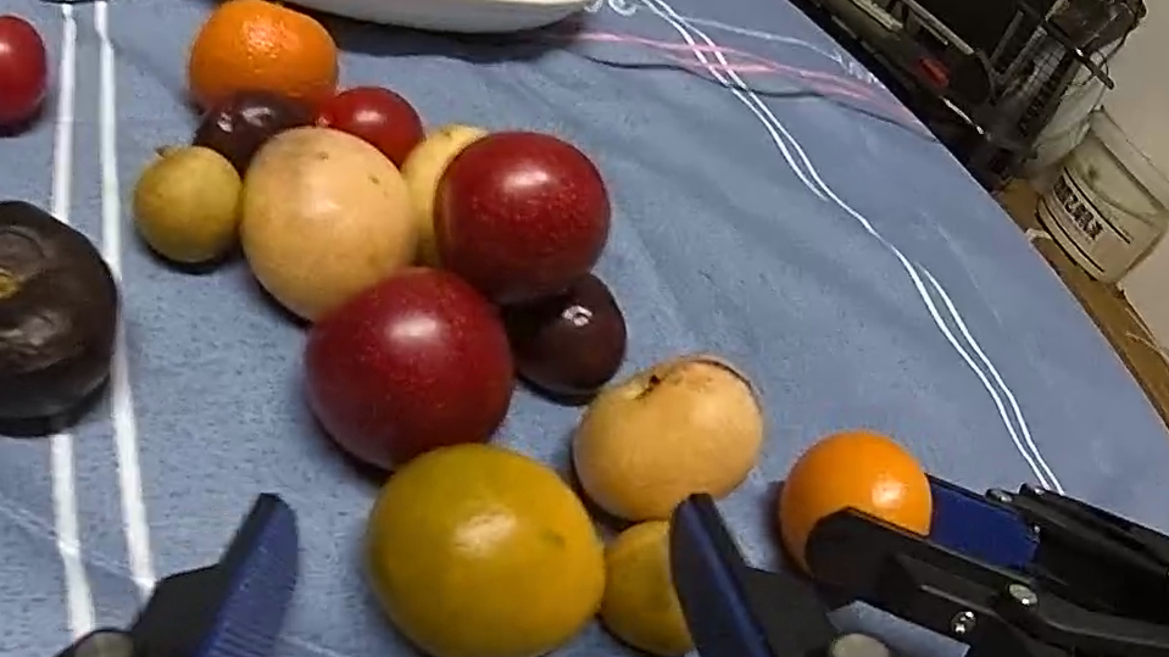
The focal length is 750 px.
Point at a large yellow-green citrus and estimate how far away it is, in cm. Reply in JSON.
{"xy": [484, 552], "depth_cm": 11.0}
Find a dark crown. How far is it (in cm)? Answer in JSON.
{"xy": [16, 319], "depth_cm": 11.9}
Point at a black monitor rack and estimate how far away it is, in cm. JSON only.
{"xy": [1036, 72], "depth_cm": 107.0}
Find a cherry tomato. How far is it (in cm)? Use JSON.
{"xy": [0, 72], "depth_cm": 16.6}
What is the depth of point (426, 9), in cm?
25.6
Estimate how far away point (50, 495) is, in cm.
11.9
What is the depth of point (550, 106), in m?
0.276
